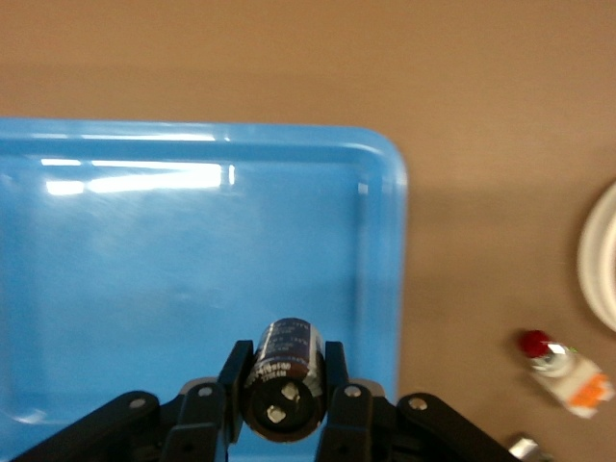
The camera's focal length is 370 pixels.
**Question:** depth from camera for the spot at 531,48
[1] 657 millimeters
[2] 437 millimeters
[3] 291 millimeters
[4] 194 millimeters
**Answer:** [3]

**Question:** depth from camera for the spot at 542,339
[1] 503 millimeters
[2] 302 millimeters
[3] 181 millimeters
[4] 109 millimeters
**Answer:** [2]

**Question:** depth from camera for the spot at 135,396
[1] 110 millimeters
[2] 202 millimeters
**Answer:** [1]

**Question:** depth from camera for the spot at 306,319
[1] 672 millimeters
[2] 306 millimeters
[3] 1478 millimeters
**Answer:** [2]

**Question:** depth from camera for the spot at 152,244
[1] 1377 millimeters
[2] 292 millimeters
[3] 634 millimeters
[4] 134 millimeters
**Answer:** [2]

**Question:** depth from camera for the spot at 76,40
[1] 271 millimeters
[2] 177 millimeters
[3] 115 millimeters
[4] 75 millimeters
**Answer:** [1]

